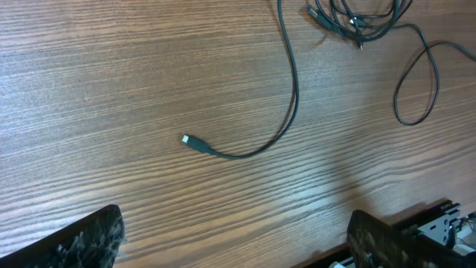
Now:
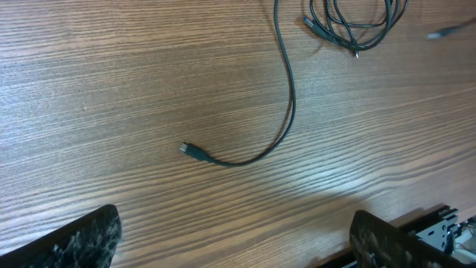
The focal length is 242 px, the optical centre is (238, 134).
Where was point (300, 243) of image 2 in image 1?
[301, 236]
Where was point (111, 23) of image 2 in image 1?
[112, 12]
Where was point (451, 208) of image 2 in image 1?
[453, 202]
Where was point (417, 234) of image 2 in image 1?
[419, 228]
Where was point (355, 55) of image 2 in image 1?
[360, 47]
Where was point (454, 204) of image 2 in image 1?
[457, 198]
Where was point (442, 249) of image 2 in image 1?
[444, 244]
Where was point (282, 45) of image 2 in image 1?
[286, 36]
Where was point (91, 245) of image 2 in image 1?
on the gripper
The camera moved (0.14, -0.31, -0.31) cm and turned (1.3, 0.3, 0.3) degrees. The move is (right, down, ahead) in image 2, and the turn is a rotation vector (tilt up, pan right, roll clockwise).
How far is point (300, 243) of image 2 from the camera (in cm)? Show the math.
Match in image 1: (301, 236)
Lens distortion: small
With the camera's turn undone = (301, 236) rotated by (-1.3, -0.3, -0.3) degrees = (301, 242)
Parallax in x = 301 - 300 = 1 px, too small to triangulate
Depth ≈ 36.3 cm
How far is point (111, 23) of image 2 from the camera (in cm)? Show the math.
Match in image 1: (112, 12)
Lens distortion: small
With the camera's turn undone = (112, 12) rotated by (-1.3, -0.3, -0.3) degrees = (111, 19)
Parallax in y = 19 - 23 = -4 px, too small to triangulate
Depth ≈ 23.4 cm
